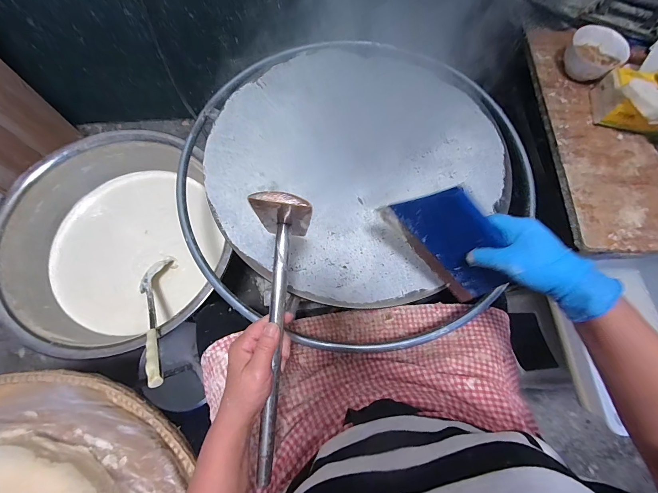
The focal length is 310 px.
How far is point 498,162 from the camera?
601 mm

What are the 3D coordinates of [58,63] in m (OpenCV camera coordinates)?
(-0.889, -0.604, 1.006)

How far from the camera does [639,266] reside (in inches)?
29.84

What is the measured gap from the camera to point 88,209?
0.80 meters

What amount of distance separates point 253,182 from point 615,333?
1.812 feet

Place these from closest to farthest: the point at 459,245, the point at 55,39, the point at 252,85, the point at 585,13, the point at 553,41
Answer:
1. the point at 459,245
2. the point at 252,85
3. the point at 553,41
4. the point at 585,13
5. the point at 55,39

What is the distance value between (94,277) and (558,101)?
3.863 feet

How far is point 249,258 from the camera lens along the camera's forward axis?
1.714ft

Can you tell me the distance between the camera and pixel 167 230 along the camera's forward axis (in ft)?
2.70

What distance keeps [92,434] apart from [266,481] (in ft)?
1.43

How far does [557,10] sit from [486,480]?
1.14 metres

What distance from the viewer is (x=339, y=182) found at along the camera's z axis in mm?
581

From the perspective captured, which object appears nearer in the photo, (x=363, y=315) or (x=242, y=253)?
(x=242, y=253)

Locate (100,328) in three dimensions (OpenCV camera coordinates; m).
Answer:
(-0.557, 0.199, 0.743)

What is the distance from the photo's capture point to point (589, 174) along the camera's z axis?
0.62 m

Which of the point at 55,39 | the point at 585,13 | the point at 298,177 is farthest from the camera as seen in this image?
the point at 55,39

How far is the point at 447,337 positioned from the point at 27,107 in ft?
4.14

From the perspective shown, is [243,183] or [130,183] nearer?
[243,183]

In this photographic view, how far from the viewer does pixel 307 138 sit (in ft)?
2.00

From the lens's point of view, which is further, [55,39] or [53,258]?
[55,39]

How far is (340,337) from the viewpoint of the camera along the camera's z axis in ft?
2.00

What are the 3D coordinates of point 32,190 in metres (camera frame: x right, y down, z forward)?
(-0.704, -0.134, 0.724)

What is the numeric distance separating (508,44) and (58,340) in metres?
1.35
